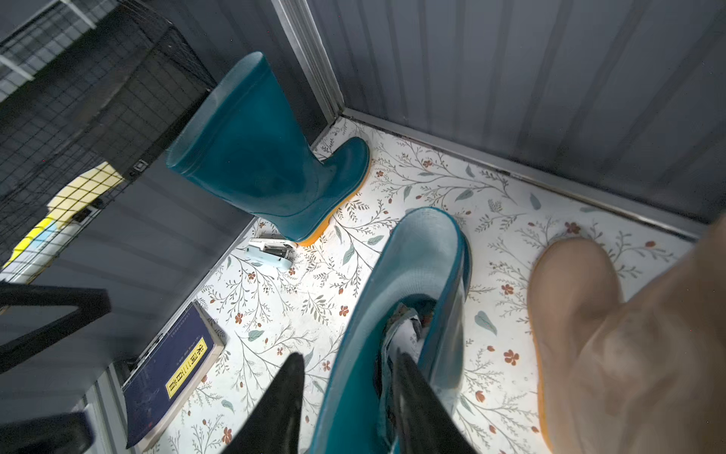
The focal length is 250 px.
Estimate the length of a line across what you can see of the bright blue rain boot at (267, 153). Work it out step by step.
True size ≈ 25.1 cm
Edge pixels: (204, 101), (334, 209)
Apparent size = √((334 − 204)² + (209 − 101)²) = 169 px
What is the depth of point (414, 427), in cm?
6.7
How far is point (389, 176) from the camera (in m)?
0.500
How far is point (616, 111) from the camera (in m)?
0.301
